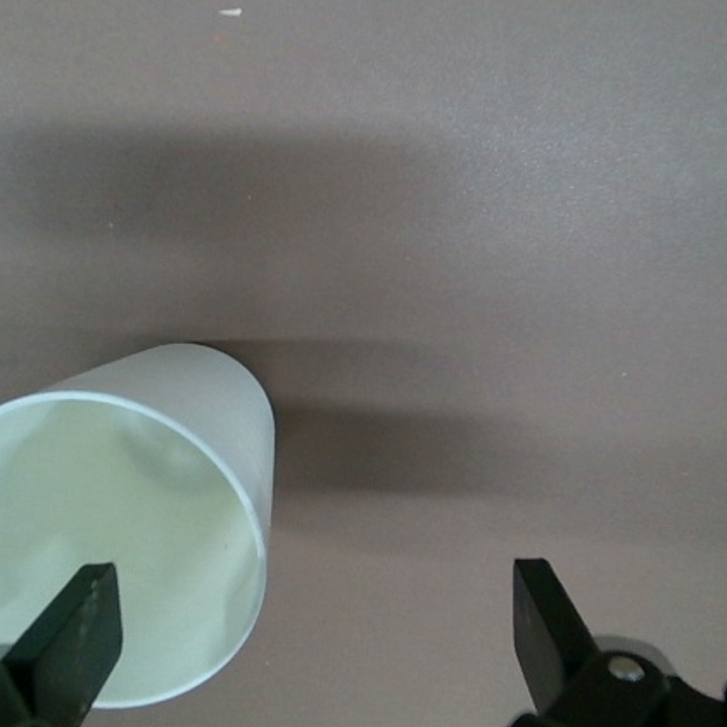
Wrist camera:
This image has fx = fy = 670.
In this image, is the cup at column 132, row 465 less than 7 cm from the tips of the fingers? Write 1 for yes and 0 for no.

0

